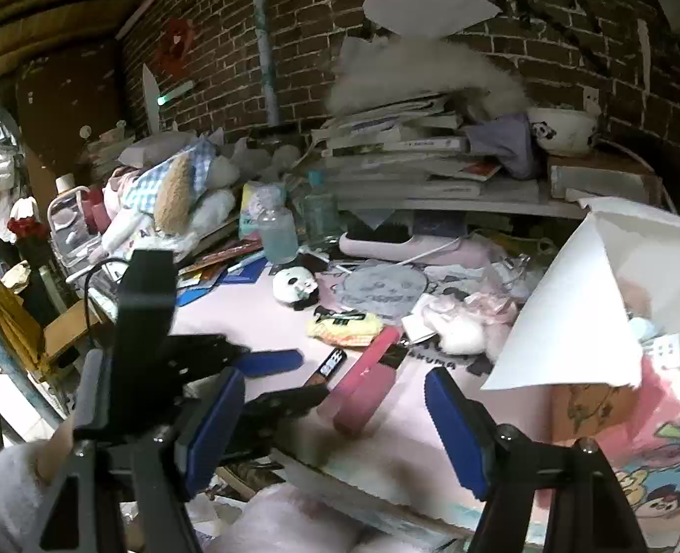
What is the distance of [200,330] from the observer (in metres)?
0.310

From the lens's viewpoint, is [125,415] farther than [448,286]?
No

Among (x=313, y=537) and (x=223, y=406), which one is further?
(x=313, y=537)

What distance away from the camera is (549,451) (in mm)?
63

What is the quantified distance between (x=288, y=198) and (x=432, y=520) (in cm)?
48.5

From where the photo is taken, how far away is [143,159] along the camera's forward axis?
550 millimetres

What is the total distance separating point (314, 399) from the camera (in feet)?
0.658

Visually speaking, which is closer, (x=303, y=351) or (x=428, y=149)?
(x=303, y=351)

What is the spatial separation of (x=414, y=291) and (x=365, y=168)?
19.7cm

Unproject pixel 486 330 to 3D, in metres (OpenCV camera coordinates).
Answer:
(0.122, 0.043, 0.228)

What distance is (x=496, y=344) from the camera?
0.715 feet

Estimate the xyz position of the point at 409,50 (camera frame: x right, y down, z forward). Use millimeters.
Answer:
(128, -417, 436)

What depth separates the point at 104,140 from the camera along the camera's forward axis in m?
0.954

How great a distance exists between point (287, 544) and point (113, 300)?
40.7 cm

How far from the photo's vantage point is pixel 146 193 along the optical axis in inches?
14.36

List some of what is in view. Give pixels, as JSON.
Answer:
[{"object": "pink box", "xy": [634, 401]}]

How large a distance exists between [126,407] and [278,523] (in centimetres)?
27.3

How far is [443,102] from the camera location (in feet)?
1.243
